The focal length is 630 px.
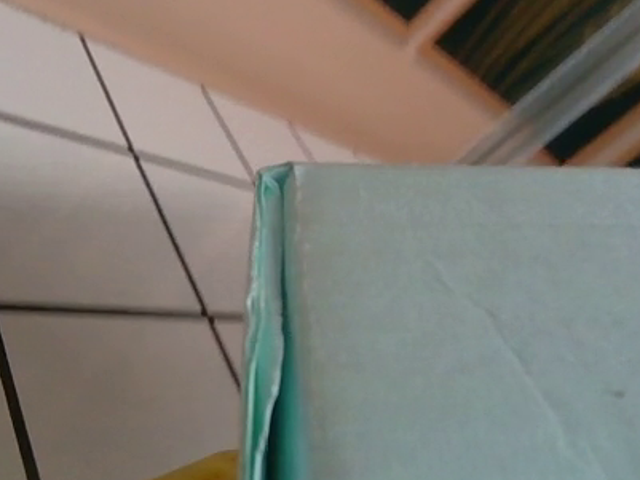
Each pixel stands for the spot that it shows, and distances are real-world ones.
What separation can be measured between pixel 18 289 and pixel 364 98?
445mm

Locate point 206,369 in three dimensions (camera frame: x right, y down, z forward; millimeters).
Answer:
(-45, 52, 248)

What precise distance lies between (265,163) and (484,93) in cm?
35.7

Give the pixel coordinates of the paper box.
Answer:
(511, 345)

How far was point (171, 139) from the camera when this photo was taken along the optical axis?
0.355m

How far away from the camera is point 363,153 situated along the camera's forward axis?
2.053ft

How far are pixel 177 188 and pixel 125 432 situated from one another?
15.5cm

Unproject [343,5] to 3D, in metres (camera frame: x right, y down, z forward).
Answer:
(0.018, -0.181, 0.496)

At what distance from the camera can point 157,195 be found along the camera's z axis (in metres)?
0.305

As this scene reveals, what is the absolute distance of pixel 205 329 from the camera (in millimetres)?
264

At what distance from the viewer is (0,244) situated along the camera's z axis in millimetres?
211

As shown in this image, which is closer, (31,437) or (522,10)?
(31,437)

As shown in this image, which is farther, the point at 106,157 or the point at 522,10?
the point at 522,10

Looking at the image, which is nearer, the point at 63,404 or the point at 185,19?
the point at 63,404

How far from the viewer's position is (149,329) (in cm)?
23.9

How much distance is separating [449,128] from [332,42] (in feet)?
0.791

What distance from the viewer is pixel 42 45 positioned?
0.321 metres

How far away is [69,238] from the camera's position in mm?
239
